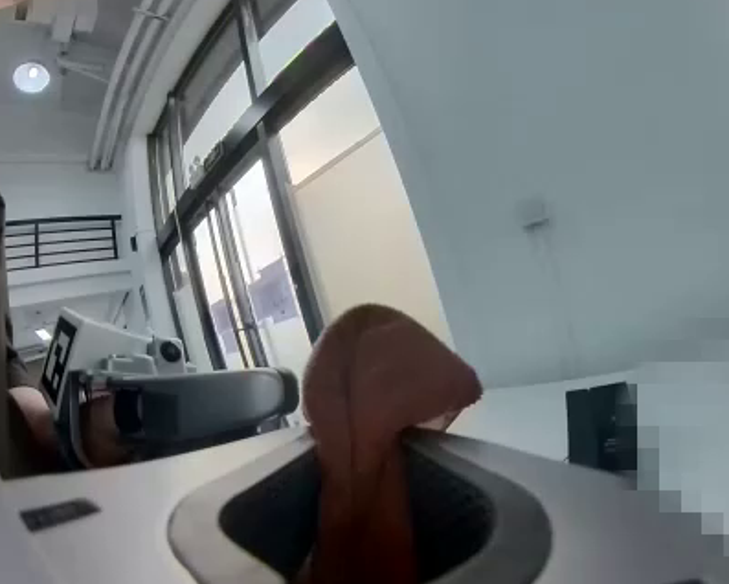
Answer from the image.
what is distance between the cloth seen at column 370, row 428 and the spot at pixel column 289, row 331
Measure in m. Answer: 1.82
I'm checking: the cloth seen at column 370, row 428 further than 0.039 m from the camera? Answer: Yes
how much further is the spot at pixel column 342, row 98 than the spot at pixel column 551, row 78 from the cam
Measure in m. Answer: 0.81
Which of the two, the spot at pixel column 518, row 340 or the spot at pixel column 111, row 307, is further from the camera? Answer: spot at pixel column 111, row 307
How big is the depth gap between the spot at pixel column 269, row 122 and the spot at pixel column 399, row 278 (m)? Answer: 0.29
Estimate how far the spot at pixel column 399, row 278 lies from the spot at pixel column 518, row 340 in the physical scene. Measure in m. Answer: 0.68
